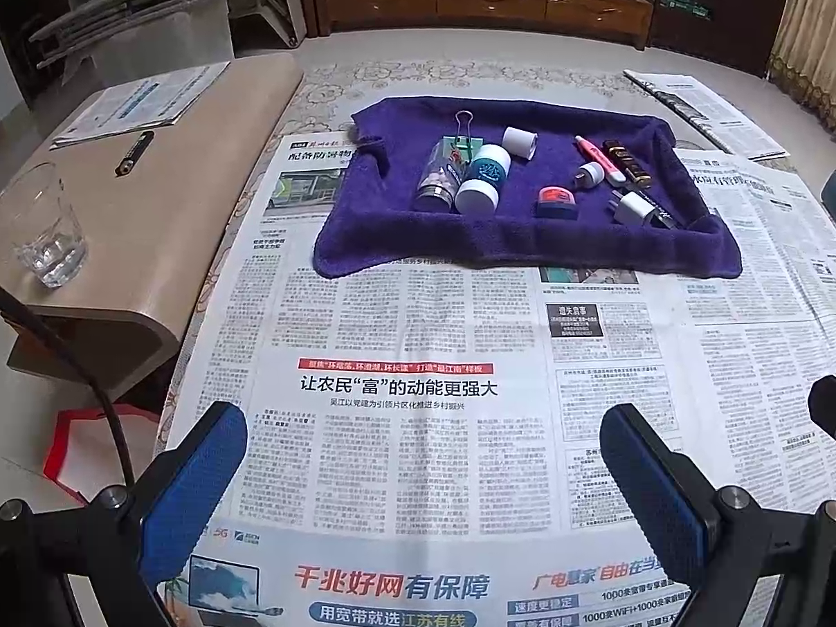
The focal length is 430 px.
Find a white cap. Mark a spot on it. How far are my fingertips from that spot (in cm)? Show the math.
Where the fingertips would meet: pixel (422, 396), depth: about 13.1 cm
White cap: pixel (478, 199), depth: about 34.4 cm
Forward = object depth - fingertip depth = 34.4 - 13.1 = 21.3 cm
Right of the fingertips: about 4.5 cm
Down from the fingertips: about -10.5 cm
Distance = sqrt(forward^2 + right^2 + down^2) = sqrt(21.3^2 + 4.5^2 + (-10.5)^2) = 24.2 cm
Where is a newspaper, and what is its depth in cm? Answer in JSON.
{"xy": [424, 526], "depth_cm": 21.6}
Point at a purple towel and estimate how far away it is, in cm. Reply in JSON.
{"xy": [370, 227], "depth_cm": 32.6}
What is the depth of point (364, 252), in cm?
33.6
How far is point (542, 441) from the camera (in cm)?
24.7
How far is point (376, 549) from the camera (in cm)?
20.7
